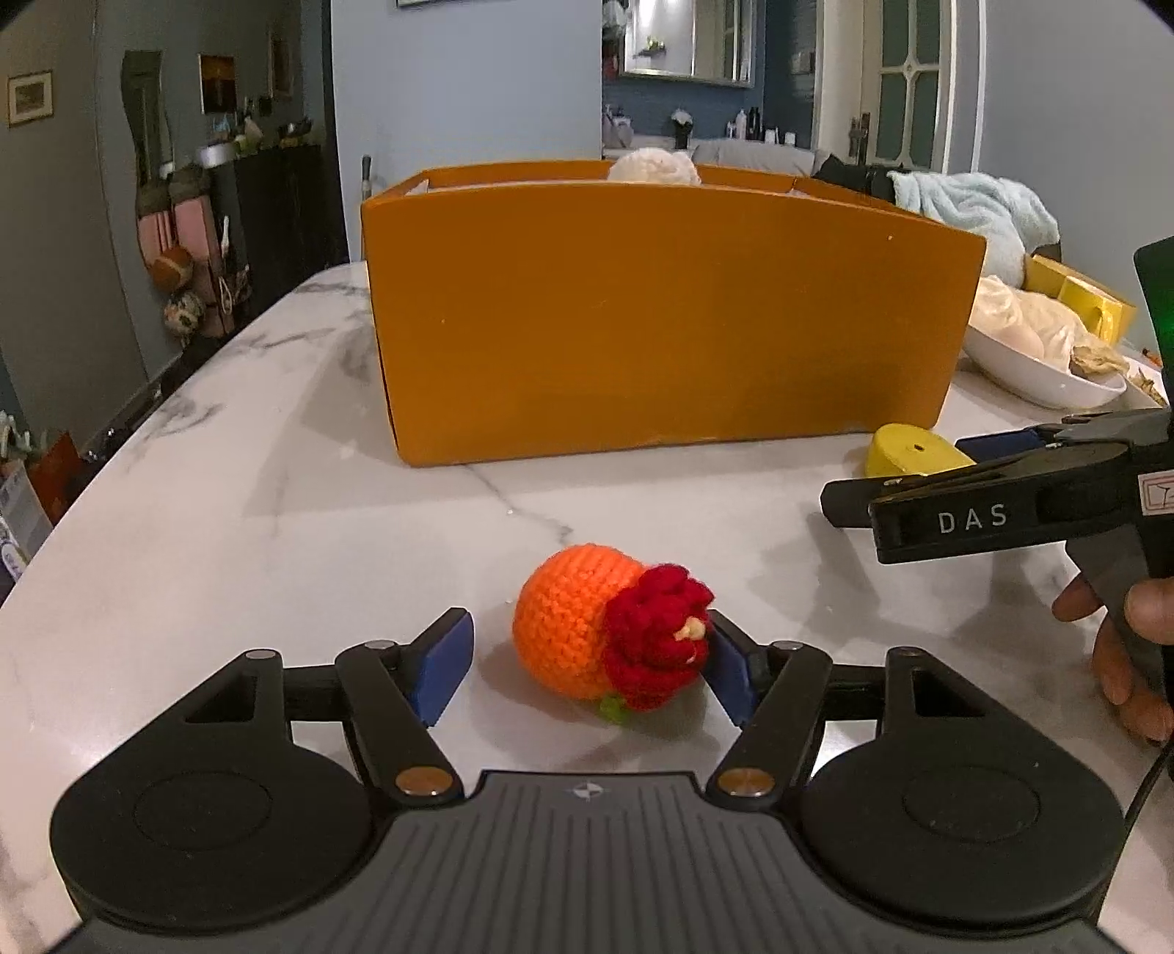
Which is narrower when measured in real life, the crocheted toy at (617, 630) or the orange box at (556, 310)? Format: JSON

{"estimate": "crocheted toy"}

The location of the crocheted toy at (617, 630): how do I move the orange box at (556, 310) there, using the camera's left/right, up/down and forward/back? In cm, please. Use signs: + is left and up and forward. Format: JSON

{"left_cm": -1.7, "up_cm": -9.5, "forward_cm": -7.7}

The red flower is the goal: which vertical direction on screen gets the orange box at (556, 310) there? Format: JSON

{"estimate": "down"}

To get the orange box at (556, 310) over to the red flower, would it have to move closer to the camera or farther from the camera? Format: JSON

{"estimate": "closer"}

